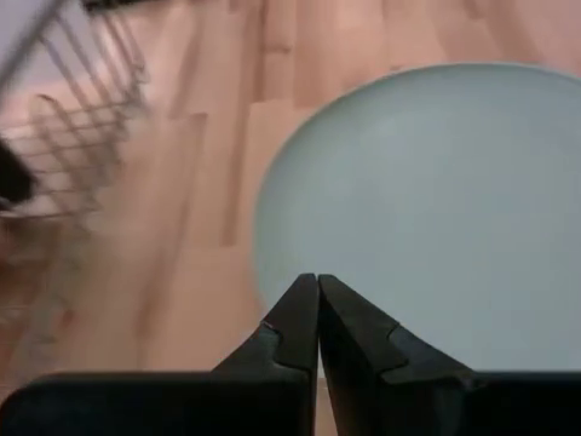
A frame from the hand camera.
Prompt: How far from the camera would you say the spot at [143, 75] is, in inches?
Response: about 17.5 in

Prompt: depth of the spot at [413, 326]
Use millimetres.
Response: about 224 mm

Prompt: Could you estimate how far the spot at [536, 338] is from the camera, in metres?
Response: about 0.207 m

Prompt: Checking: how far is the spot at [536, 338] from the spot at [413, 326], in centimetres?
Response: about 6.2 cm

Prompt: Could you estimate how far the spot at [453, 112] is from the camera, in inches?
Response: about 11.5 in

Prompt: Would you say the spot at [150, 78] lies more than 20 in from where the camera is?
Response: nope

